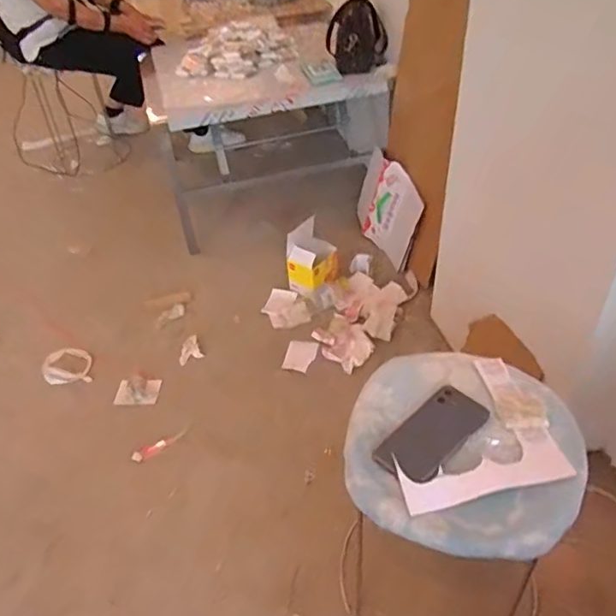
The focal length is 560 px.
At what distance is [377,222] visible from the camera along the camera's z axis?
67.31 inches

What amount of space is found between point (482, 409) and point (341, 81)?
1.13 meters

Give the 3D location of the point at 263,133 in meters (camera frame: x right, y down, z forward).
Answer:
(-0.182, -0.709, 2.266)

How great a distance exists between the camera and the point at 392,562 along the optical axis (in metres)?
0.99

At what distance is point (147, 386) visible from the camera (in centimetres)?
137.7

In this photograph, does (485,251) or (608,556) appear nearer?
(608,556)

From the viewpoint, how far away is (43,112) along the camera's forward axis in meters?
2.10

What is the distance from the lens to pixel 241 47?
169.6 cm

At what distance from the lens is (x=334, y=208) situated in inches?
71.29

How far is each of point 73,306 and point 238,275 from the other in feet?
1.58

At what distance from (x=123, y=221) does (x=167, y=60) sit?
1.816 feet

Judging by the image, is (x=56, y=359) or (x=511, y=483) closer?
(x=511, y=483)

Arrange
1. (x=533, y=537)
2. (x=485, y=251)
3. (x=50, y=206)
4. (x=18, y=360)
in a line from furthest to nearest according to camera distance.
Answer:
(x=50, y=206)
(x=18, y=360)
(x=485, y=251)
(x=533, y=537)

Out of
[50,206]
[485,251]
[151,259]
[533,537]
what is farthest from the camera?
[50,206]

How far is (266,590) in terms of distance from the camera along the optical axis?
101.4cm

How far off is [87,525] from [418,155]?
1.22 meters

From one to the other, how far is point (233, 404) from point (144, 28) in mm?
1353

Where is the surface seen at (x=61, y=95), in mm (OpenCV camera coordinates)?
(-918, -791, 2069)

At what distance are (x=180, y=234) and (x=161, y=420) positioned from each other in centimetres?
68.9

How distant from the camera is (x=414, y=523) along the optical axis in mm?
660

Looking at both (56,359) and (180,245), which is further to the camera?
(180,245)

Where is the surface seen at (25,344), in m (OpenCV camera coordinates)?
(-0.760, 0.098, 1.489)

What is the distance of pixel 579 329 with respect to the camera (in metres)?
1.14
